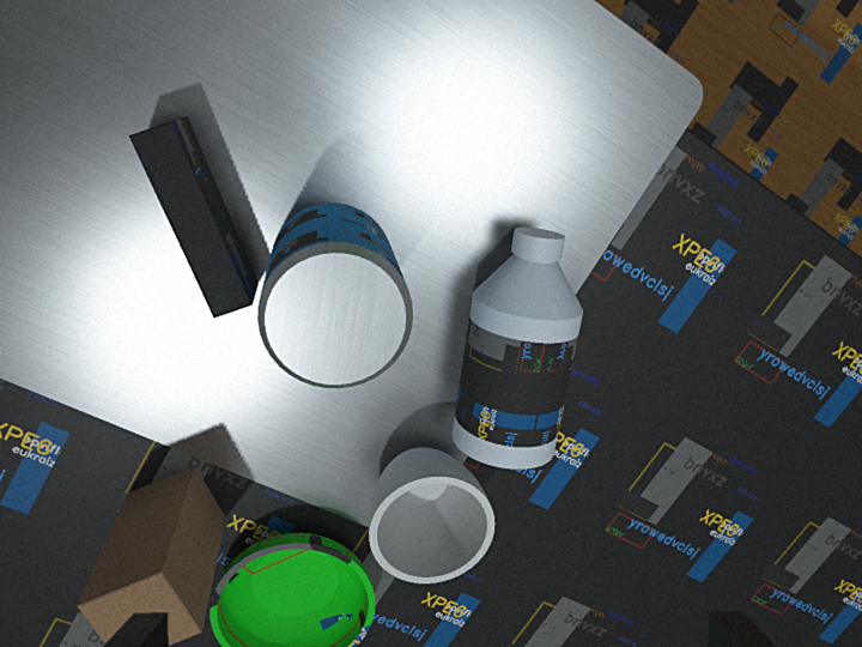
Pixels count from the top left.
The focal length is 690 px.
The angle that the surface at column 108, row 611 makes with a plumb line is 90°.
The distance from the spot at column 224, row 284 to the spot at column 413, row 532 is 22 cm.
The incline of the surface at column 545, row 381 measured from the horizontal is 14°.
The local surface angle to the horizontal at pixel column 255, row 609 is 29°.
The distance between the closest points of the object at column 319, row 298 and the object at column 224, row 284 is 1 cm.
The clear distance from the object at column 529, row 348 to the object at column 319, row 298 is 5 cm.
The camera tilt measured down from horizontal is 68°.
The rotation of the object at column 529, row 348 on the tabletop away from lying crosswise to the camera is 83°.
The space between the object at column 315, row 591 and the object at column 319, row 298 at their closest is 15 cm.
